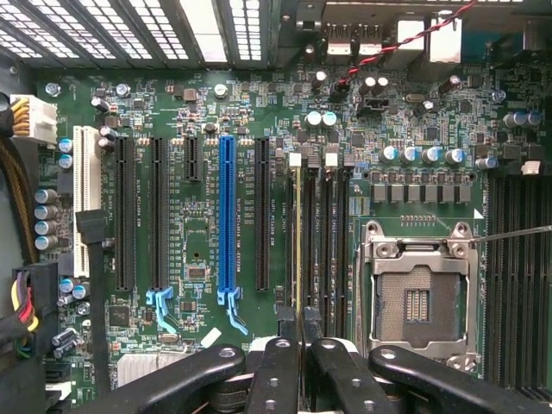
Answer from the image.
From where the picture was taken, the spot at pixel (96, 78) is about 8.0 inches away.
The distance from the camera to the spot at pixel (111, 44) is 6.8 inches.
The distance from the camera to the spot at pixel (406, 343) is 8.1 inches.
